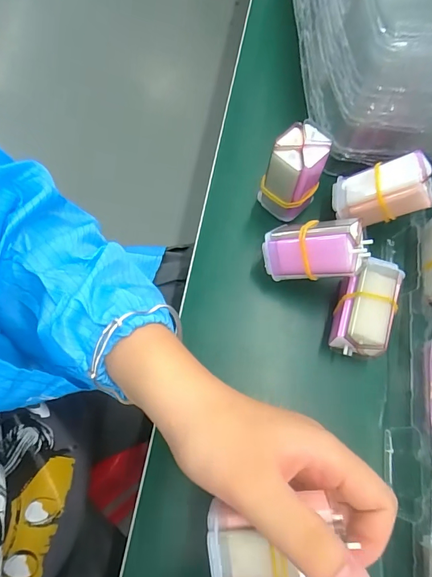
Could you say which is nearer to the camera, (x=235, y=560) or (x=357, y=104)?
(x=235, y=560)

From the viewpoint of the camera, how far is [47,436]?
29.5cm

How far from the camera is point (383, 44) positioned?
0.222m

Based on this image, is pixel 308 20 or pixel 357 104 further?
pixel 308 20

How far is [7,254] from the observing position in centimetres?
24.2

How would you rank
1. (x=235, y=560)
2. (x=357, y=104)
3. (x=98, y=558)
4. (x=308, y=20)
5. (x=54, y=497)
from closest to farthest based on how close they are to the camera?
(x=235, y=560) → (x=357, y=104) → (x=54, y=497) → (x=308, y=20) → (x=98, y=558)

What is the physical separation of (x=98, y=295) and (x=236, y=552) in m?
0.151

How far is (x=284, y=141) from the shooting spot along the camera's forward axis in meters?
0.258

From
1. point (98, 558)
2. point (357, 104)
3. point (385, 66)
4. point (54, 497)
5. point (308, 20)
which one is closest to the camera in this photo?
point (385, 66)

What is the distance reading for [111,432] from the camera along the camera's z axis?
0.438 metres

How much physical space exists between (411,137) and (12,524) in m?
0.391

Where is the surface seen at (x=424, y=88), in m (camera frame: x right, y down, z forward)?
(0.126, -0.120, 0.240)

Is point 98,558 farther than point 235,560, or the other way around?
point 98,558

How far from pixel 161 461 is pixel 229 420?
9.4 cm

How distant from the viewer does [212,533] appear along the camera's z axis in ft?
0.546

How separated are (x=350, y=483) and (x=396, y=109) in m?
0.225

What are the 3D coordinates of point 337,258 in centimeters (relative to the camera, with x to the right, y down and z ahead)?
(7.4, -1.8, 23.7)

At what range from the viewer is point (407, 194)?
9.92 inches

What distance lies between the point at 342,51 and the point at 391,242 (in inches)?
5.31

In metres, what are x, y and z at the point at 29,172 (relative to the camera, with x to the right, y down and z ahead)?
(-0.129, -0.080, 0.271)

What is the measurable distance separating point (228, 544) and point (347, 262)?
16.5cm

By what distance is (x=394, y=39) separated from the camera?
221 millimetres

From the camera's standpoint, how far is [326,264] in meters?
0.242
